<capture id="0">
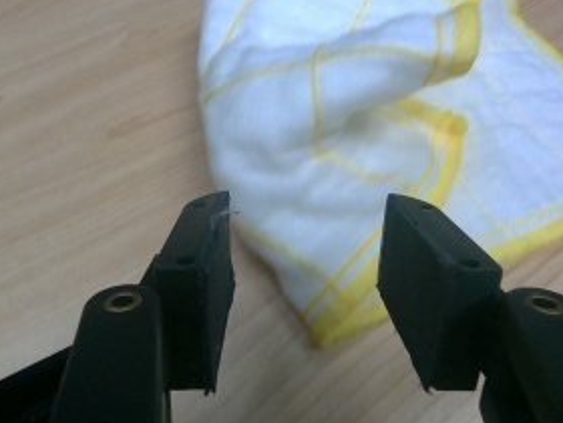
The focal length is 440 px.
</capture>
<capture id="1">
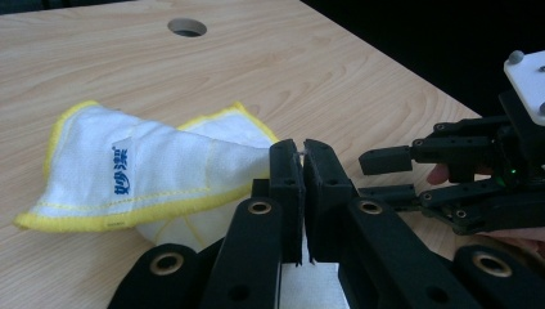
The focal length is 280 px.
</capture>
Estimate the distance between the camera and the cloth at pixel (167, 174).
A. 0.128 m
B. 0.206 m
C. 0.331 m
A.
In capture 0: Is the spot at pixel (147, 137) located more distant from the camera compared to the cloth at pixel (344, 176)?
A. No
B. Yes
B.
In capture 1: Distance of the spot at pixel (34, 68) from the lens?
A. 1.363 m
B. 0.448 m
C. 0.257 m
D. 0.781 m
C.
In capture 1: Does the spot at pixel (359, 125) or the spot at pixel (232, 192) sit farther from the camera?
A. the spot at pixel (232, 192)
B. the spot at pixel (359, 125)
B.
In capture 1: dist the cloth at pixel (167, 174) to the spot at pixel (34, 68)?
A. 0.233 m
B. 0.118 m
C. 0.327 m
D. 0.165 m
A.
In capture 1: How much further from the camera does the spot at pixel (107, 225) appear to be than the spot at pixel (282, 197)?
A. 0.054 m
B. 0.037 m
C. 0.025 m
A.
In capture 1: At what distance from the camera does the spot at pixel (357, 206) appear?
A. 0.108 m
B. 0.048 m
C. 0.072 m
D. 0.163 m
C.
